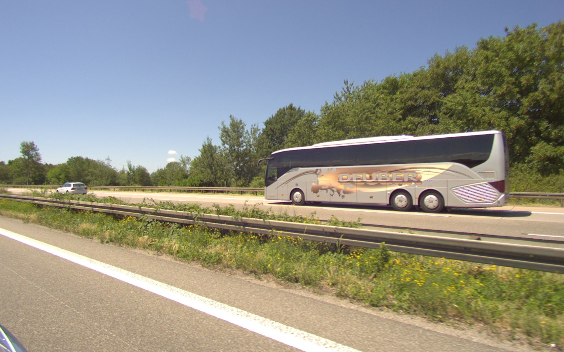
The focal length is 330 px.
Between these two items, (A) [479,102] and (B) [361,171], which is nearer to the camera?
(B) [361,171]

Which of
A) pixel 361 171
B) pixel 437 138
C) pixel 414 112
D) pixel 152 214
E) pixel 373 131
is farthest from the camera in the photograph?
pixel 414 112

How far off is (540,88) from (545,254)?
27653 millimetres

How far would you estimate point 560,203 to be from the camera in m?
12.5

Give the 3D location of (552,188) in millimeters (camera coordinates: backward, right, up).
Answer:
(-12689, 10070, -445)

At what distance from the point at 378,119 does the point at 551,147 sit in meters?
19.0

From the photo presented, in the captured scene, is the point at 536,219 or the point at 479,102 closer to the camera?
the point at 536,219

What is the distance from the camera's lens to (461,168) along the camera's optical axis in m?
14.5

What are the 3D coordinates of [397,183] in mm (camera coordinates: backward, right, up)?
(-16090, 5557, -356)

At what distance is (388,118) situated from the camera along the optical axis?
99.3 ft

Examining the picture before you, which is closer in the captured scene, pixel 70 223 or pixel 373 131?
pixel 70 223

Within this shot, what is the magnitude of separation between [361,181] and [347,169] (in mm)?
982

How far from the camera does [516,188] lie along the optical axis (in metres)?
13.3

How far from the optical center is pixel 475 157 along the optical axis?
1416 centimetres

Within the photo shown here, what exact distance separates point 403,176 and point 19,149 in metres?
90.7

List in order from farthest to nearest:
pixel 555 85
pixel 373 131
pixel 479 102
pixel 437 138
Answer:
pixel 373 131 > pixel 479 102 > pixel 555 85 > pixel 437 138

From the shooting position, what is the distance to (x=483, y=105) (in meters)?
25.6

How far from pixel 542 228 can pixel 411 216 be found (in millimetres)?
4232

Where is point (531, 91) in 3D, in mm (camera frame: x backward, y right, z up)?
(-25857, 18983, 6292)

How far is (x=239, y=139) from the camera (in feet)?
134

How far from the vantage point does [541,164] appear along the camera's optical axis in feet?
42.2

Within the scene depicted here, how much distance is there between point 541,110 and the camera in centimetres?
2696

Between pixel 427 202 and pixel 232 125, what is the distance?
93.8 ft
